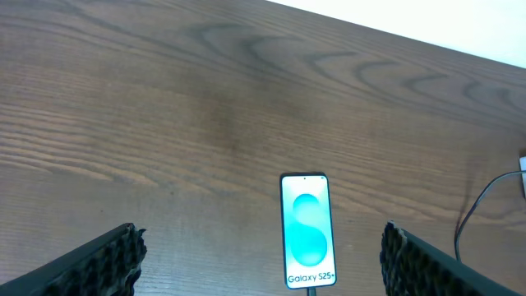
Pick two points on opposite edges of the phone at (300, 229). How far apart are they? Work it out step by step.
True size: about 7.4 cm
Edge pixels: (282, 231), (332, 228)
Size in the image = sqrt((332 - 282)^2 + (231 - 228)^2) = 50 px
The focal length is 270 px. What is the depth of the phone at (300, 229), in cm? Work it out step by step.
Distance = focal length * true size / size in the image = 270 * 7.4 / 50 = 40.0 cm
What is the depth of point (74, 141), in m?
0.357
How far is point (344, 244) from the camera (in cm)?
40.2
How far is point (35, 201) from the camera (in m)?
0.332
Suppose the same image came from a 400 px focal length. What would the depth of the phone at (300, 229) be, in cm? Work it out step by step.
Distance = focal length * true size / size in the image = 400 * 7.4 / 50 = 59.2 cm
